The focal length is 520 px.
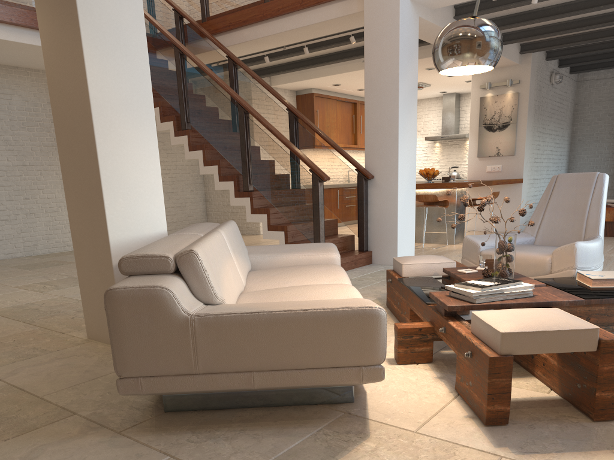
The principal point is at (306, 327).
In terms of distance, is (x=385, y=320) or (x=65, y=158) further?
(x=65, y=158)

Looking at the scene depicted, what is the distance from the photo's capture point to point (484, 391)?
216cm

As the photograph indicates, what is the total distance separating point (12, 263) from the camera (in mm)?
7692

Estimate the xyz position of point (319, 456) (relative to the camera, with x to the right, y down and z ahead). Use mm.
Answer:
(49, 494, 1992)

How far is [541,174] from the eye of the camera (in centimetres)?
992

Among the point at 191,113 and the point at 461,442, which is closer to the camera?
the point at 461,442

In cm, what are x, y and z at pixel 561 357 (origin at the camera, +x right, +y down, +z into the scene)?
(117, 14, 241)

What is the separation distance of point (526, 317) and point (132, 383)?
166 cm

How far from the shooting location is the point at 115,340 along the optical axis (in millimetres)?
2077

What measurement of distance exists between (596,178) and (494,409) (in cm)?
302

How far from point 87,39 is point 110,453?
2352 millimetres

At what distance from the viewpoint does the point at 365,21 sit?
5.78 m

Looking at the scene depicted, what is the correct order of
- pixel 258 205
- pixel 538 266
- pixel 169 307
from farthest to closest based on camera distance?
pixel 258 205 > pixel 538 266 > pixel 169 307

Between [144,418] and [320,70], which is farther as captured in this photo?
[320,70]

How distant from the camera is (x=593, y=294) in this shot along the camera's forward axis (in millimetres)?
2908

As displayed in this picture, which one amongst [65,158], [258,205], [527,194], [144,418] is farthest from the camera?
[527,194]

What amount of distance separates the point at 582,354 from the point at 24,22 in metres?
7.59

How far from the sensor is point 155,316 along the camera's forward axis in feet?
6.73

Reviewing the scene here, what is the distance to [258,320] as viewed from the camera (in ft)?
6.80

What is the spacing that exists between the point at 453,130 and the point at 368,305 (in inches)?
444

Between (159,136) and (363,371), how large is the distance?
941 cm

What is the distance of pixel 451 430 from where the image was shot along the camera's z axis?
215 cm

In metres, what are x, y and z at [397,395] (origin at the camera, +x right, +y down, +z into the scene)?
(0.44, 0.33, 2.53)
